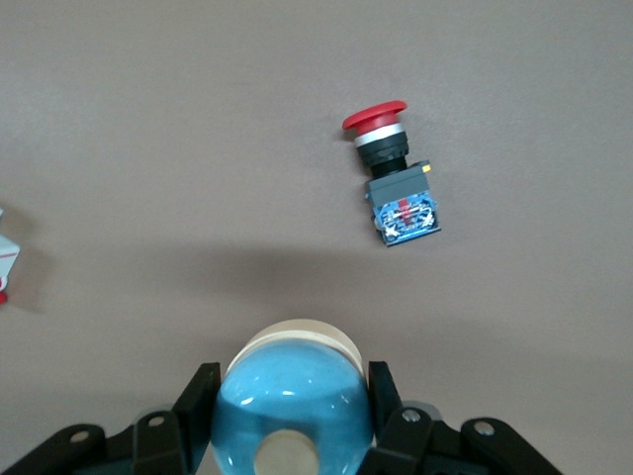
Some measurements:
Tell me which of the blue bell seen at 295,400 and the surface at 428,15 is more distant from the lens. The surface at 428,15 is the farther one.
